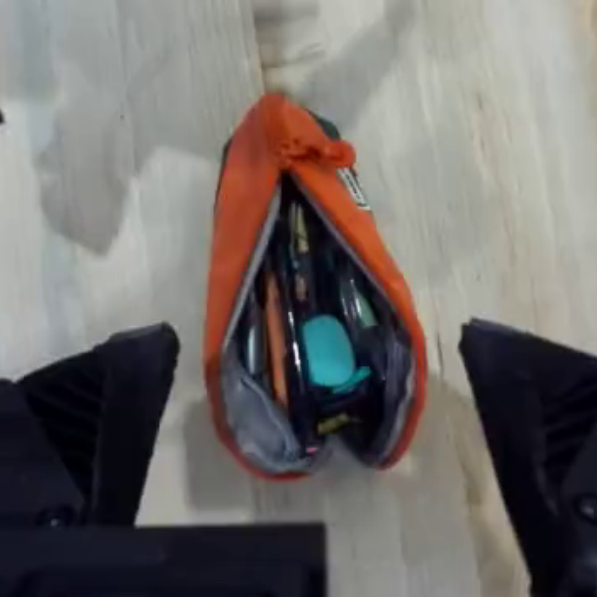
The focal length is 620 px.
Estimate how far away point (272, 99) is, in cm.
36.3
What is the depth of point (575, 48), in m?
0.434
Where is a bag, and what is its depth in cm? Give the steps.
Pixel: (314, 341)
Endpoints: (285, 99), (325, 455)
Span in the image = √((325 - 285)² + (455 - 99)²) = 358 px
Real span ≈ 21.3 cm
Distance = focal length · real span / span in the image = 620 · 21.3 / 358 = 36.9 cm
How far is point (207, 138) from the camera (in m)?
0.417
